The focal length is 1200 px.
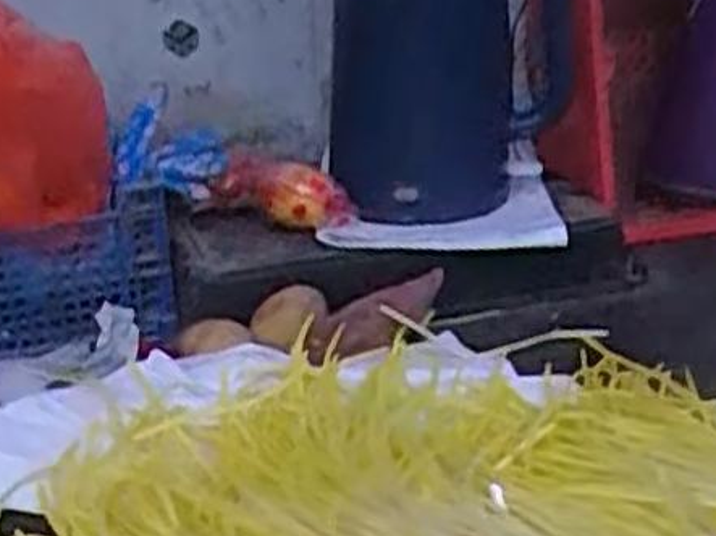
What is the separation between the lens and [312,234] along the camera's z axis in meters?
0.964

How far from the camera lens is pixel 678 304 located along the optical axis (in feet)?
3.223

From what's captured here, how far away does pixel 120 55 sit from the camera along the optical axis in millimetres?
1137

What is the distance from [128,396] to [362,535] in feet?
0.838

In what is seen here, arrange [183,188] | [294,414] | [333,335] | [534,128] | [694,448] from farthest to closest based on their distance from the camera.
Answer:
[534,128] → [183,188] → [333,335] → [294,414] → [694,448]

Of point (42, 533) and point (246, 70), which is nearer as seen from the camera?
point (42, 533)

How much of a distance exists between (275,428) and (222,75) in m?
0.504

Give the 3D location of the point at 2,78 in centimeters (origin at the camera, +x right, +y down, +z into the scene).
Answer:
(-23.6, -12.6, 78.6)

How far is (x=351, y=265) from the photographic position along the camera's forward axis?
36.44 inches

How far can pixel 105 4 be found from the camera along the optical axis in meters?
1.141

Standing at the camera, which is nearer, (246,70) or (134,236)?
(134,236)

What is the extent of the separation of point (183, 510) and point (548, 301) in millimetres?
406

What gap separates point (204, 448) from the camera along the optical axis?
730mm

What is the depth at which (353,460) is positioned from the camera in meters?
0.672

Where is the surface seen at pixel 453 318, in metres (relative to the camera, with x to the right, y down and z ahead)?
(0.072, 0.039, 0.914)

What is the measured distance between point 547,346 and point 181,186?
318mm

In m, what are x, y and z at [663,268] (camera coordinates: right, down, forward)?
(0.251, 0.001, 1.006)

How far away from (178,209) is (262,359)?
20.0cm

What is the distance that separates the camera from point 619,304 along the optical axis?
974mm

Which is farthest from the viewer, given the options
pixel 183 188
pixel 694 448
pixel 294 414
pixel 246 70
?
pixel 246 70

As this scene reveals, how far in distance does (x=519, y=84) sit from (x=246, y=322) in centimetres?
56.1

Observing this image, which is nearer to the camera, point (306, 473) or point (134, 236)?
point (306, 473)

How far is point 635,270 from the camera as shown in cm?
99.0
